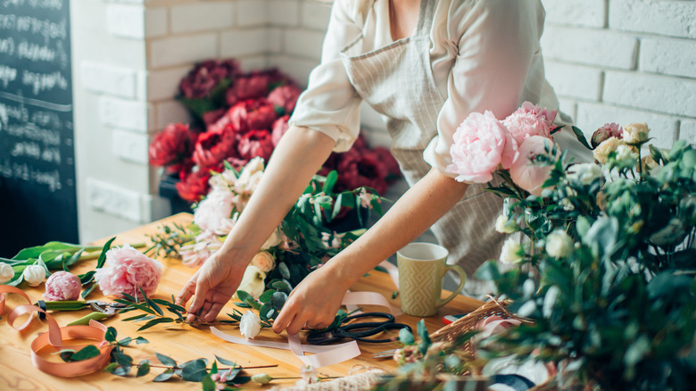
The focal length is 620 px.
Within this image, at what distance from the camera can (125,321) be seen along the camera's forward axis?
1.00 m

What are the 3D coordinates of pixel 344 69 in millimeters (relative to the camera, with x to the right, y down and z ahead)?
(-6, -245, 1212)

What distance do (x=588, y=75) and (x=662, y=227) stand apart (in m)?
1.01

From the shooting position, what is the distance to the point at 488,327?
0.86 meters

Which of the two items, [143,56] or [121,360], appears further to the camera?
[143,56]

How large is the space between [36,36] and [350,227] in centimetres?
128

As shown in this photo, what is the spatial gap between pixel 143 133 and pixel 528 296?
163 centimetres

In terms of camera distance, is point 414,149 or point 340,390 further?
point 414,149

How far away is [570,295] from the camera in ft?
1.92

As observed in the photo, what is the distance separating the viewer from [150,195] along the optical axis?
80.5 inches

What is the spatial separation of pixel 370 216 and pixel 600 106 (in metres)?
0.72

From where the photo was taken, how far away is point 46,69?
6.94 feet

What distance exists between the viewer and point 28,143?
221 centimetres

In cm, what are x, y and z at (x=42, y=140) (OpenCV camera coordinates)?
(-107, -19, 219)

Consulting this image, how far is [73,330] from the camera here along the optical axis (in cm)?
94

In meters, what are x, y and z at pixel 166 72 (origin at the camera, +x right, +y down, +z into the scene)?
(-0.57, -0.39, 1.97)

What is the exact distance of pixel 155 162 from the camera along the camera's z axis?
1905mm

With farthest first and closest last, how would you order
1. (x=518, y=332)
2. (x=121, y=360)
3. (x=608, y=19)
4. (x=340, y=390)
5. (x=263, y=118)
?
1. (x=263, y=118)
2. (x=608, y=19)
3. (x=121, y=360)
4. (x=340, y=390)
5. (x=518, y=332)

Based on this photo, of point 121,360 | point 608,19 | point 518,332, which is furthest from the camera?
point 608,19

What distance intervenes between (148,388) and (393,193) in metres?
1.30

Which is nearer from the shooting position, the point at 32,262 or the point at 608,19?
the point at 32,262

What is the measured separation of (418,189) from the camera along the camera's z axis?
102cm

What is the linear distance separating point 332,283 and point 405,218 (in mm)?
157
